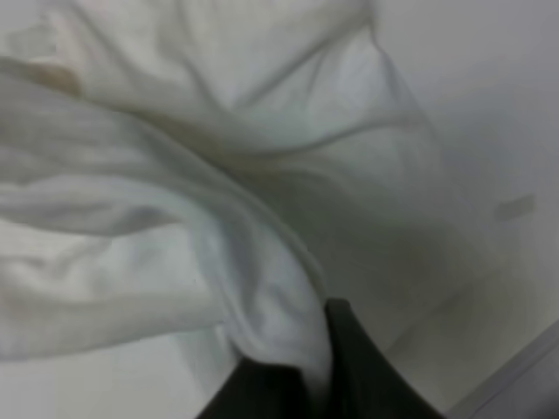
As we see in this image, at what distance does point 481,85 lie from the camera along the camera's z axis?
322mm

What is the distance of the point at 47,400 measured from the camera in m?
0.27
